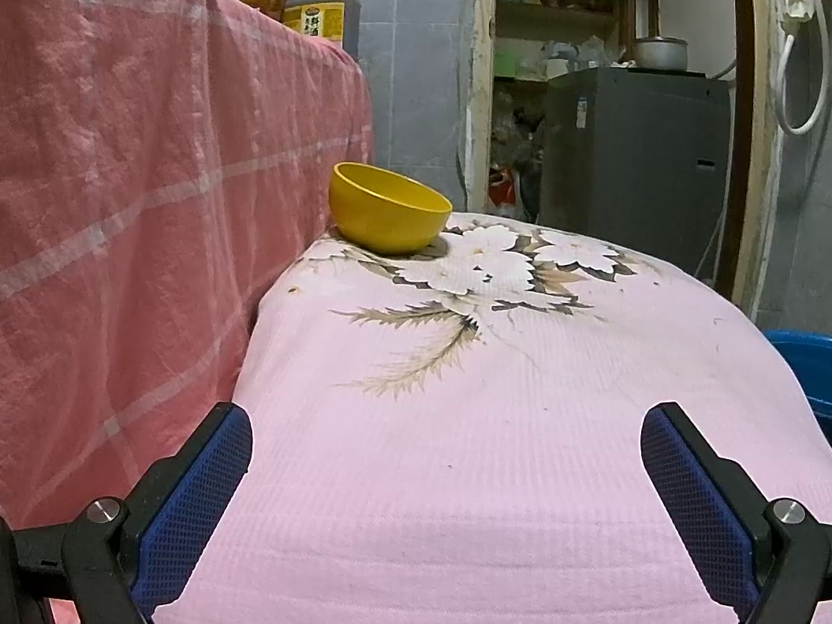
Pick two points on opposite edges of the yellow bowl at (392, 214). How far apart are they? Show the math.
Real span: about 12.3 cm
Edge pixels: (329, 189), (437, 234)
Span in pixels = sqrt((437 - 329)^2 + (234 - 189)^2) = 117 px
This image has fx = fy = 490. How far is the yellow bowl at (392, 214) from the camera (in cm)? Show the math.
Depth = focal length * real span / span in pixels = 490 * 12.3 / 117 = 51.5 cm
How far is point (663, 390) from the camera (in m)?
0.283
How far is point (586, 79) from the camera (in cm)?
132.4
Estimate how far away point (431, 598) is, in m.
0.147
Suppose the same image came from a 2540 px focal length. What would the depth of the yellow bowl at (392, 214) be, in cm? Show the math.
Depth = focal length * real span / span in pixels = 2540 * 12.3 / 117 = 267.0 cm
